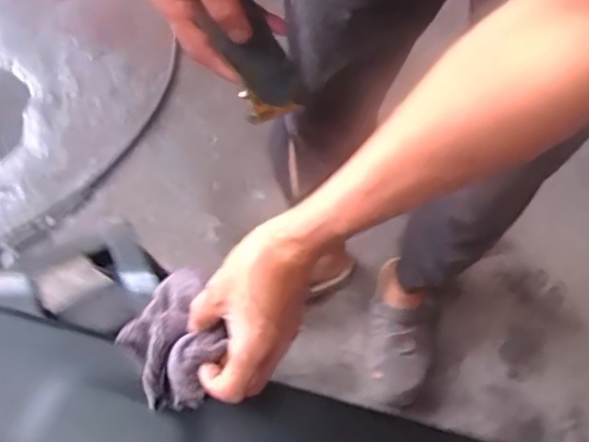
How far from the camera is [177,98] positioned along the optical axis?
1304 mm

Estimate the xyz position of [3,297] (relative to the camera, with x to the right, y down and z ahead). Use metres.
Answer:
(-0.273, 0.072, 0.561)

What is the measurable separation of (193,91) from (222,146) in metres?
0.168

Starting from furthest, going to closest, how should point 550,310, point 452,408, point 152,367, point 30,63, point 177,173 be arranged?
point 30,63, point 177,173, point 550,310, point 452,408, point 152,367

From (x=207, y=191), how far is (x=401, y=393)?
1.770ft

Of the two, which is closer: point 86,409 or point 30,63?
point 86,409

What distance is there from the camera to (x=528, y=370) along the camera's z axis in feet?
3.352

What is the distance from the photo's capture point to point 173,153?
124.0 centimetres

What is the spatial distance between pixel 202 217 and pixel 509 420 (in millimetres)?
665

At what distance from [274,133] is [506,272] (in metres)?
0.557

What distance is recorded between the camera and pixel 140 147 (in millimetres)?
1244

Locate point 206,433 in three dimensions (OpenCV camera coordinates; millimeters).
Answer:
(-75, 181, 498)

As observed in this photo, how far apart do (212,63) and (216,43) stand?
2.0 cm

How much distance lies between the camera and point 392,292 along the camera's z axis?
1002 millimetres

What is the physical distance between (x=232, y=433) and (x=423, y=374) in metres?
0.575

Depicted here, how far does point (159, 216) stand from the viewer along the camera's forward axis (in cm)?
115.4

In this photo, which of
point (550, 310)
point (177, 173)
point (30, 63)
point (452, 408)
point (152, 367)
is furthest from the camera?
point (30, 63)

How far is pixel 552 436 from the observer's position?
3.163ft

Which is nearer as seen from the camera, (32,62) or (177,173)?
(177,173)

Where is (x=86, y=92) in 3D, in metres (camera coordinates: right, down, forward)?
(-0.456, -0.282, 1.313)

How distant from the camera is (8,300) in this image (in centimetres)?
56.2

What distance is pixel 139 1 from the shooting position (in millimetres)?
1409
